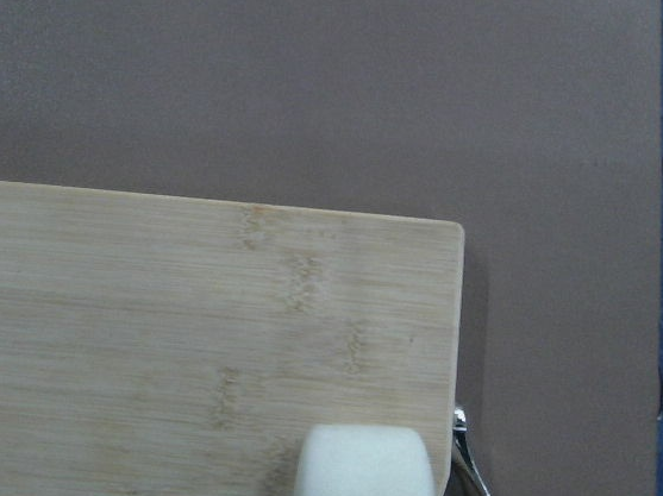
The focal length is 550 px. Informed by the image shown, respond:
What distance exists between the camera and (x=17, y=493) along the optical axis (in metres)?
0.171

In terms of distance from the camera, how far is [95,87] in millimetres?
201

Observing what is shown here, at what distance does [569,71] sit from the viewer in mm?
202

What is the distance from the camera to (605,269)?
0.193 m

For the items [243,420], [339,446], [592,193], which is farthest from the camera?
[592,193]

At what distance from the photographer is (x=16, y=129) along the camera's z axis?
199 millimetres

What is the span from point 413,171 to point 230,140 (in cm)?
6.7

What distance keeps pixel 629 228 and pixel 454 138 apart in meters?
0.068

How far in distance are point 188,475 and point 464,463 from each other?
0.088 m

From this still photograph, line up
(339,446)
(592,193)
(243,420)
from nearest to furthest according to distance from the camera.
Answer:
(339,446) < (243,420) < (592,193)

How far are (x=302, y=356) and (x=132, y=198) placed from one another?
0.076 meters

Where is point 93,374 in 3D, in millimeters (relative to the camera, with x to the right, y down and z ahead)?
(-76, 40, 175)

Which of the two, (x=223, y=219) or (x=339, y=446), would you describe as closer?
(x=339, y=446)

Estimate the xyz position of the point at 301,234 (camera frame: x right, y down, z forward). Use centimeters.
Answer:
(-1.0, -0.4, 18.0)

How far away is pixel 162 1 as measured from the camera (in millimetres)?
205

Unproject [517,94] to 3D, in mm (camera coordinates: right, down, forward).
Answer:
(67, -55, 201)

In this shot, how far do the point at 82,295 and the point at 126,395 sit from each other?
3.5 cm

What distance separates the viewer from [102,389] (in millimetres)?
174

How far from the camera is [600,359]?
189 millimetres

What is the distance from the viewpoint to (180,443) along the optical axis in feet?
0.564

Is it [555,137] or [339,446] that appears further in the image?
[555,137]

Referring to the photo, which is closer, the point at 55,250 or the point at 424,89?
the point at 55,250

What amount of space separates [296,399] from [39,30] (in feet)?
0.539
